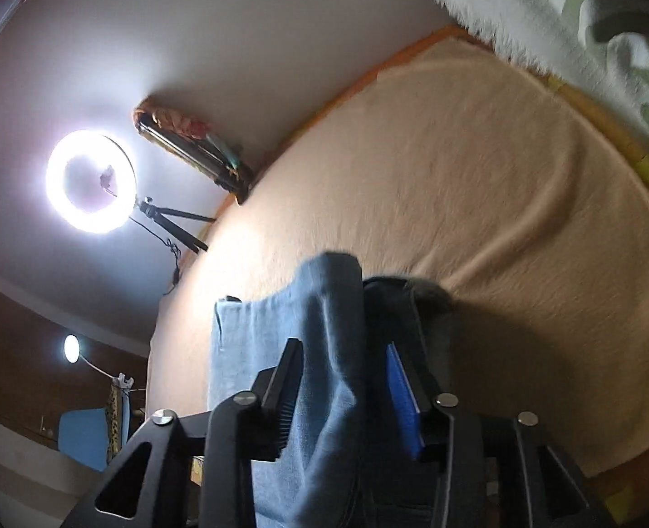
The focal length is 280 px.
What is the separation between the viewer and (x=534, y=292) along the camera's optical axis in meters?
0.128

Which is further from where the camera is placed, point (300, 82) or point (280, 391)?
point (300, 82)

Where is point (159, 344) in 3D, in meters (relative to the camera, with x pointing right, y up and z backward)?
(-0.493, -0.235, -0.705)

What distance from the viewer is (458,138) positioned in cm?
21.4

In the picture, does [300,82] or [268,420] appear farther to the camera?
[300,82]

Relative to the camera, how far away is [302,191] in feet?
1.243

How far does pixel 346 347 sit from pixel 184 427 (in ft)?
0.235

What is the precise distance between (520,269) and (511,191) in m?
0.061

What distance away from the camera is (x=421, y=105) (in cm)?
26.9

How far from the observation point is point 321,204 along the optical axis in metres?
0.329

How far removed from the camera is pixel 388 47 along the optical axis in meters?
0.378

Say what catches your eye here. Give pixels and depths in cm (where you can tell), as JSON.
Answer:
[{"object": "tripod", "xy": [173, 229], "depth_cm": 60.5}, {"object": "bed cover", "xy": [495, 194], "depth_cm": 16.9}, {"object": "pants", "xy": [327, 321]}]

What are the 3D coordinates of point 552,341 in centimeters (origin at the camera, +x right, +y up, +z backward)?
(12.3, -4.2, -11.0)

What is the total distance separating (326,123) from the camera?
16.57 inches

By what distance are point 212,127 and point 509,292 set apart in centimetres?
58.1

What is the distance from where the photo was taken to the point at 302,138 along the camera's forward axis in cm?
46.9

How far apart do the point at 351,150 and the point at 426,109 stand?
0.355ft

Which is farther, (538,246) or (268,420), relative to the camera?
(538,246)
